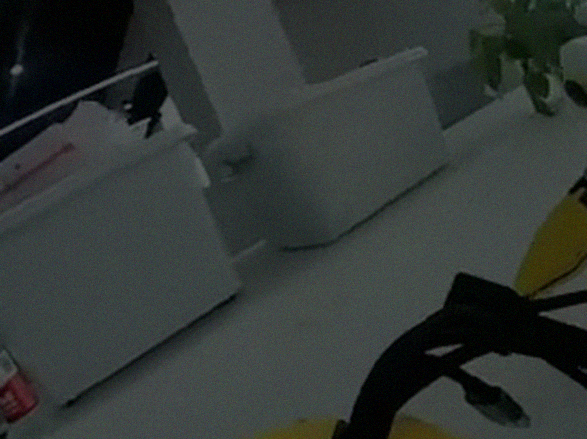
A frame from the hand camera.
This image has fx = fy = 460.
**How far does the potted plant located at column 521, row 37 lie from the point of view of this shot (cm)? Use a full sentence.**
The z-distance from the camera to the potted plant located at column 521, row 37 is 77.2 centimetres.

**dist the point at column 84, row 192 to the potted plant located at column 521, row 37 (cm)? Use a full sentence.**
The straight-line distance between the point at column 84, row 192 and the potted plant located at column 521, row 37 is 82.6 centimetres.

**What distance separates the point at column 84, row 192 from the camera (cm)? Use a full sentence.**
Looking through the camera, the point at column 84, row 192 is about 56.8 centimetres away.

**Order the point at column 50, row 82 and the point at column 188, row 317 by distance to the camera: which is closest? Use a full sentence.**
In the depth comparison of the point at column 50, row 82 and the point at column 188, row 317, the closer one is the point at column 188, row 317.

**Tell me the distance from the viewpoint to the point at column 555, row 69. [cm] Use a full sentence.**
In this image, the depth of the point at column 555, row 69 is roughly 77.8 centimetres.

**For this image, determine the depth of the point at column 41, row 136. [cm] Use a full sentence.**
The scene depth at the point at column 41, row 136 is 56.3 centimetres.

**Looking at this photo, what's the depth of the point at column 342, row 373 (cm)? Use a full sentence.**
Relative to the camera, the point at column 342, row 373 sits at a depth of 34.7 centimetres.

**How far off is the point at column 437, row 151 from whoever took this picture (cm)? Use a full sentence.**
From the viewpoint of this photo, the point at column 437, row 151 is 83.2 centimetres away.

